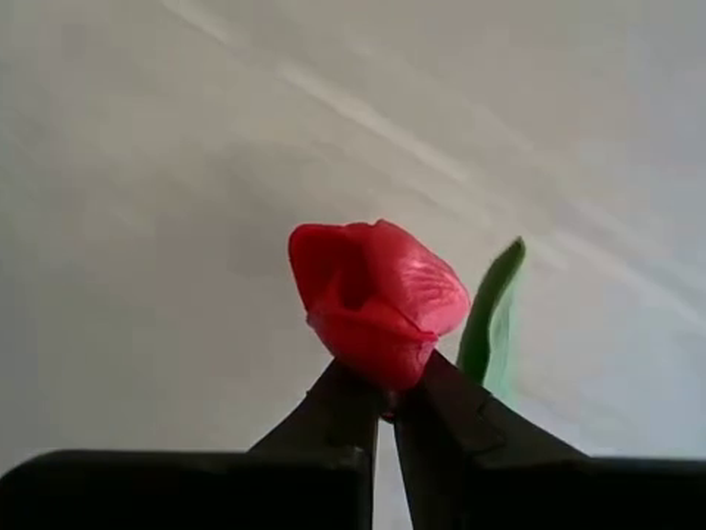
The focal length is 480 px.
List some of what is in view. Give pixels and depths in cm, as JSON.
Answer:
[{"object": "red bud", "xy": [381, 370], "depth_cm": 7.9}, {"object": "red-budded flower", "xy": [377, 299], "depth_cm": 8.2}]

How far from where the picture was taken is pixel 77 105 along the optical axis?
172 millimetres

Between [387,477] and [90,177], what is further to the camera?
[387,477]

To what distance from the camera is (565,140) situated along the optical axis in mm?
215

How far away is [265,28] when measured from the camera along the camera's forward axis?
0.181 metres

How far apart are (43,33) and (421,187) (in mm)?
155

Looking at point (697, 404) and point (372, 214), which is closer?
point (372, 214)

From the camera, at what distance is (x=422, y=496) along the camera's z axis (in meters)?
0.069

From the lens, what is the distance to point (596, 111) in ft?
0.707

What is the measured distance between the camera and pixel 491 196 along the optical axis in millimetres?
214

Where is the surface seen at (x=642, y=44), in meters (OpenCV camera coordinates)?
(0.125, -0.095, 0.213)

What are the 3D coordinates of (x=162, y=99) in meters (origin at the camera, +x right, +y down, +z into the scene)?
(-0.073, -0.063, 0.178)

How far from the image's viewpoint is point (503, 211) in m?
0.217

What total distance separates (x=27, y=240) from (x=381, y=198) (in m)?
0.143

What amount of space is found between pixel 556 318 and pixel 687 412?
10.4 centimetres

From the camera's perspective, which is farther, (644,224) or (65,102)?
(644,224)

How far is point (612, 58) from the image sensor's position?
21.1 centimetres

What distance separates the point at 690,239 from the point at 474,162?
4.82 inches
